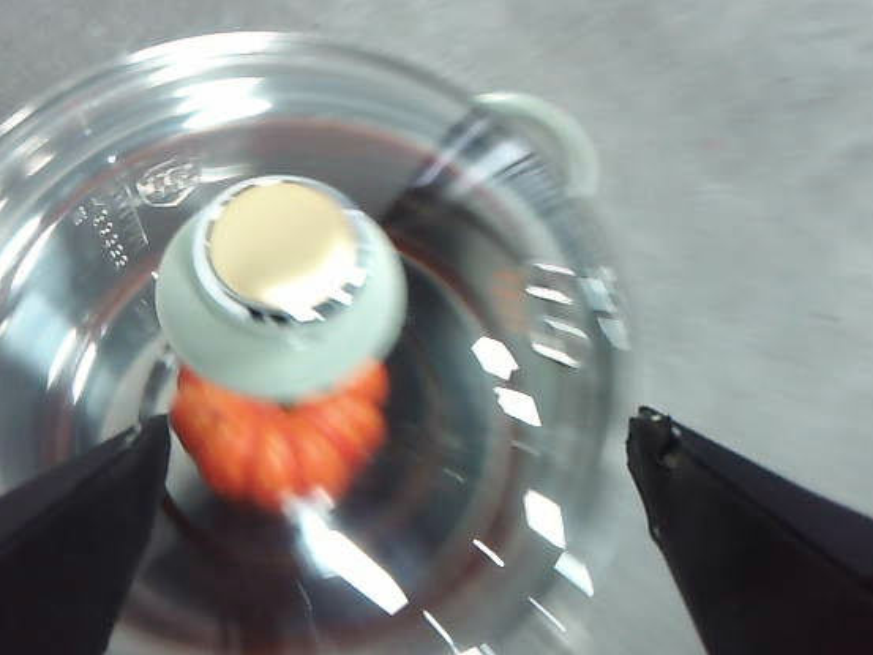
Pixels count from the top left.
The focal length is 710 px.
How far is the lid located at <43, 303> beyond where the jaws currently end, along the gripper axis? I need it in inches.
5.0 inches

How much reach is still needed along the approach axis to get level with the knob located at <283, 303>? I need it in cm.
5.9 centimetres

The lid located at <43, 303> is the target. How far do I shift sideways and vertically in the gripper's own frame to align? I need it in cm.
12.9 centimetres to the left, then 2.4 centimetres down

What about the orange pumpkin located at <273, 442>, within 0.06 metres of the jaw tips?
no

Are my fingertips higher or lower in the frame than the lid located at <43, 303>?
lower

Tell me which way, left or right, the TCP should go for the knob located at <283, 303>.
left

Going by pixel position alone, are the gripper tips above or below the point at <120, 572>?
above

